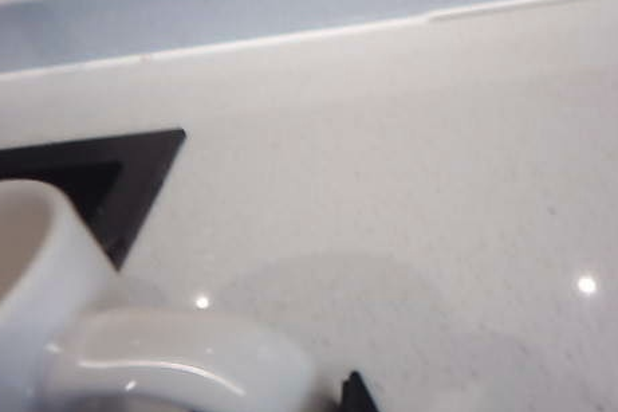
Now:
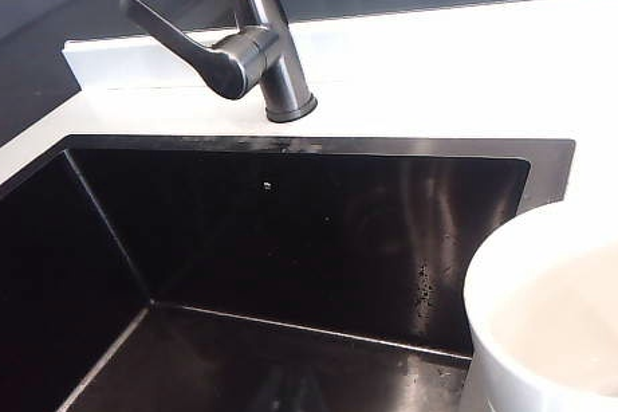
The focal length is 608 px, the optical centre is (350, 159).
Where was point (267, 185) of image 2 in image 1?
out of view
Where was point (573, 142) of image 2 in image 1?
[181, 133]
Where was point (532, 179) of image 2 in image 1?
[119, 185]
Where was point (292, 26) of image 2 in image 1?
out of view
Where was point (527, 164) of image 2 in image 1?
[119, 166]
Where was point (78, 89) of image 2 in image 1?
out of view
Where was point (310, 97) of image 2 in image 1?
out of view
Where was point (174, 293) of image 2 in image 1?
out of view
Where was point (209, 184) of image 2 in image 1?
out of view
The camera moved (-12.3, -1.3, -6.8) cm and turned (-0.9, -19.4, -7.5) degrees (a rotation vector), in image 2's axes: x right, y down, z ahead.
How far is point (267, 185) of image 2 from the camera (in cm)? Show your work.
Same point in image 1: out of view, so can't triangulate
Depth by eye ≈ 50.3 cm
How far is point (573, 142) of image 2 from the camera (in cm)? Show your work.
Same point in image 1: (181, 133)
Lens distortion: small
Corrected for the turn = (181, 133) rotated by (0.9, 19.4, 7.5) degrees = (396, 117)
Disparity in x = 396 − 573 = -177 px
Pixels from centre = 396 − 350 = 46 px
Depth = (focal length × move right − pixels from centre × move ahead) ÷ disparity = (608 × (-12.3) − 46 × (-6.8)) ÷ (-177) = (-7478.4 − (-312.8)) ÷ (-177) = -7165.6 ÷ (-177) = 40.5 cm
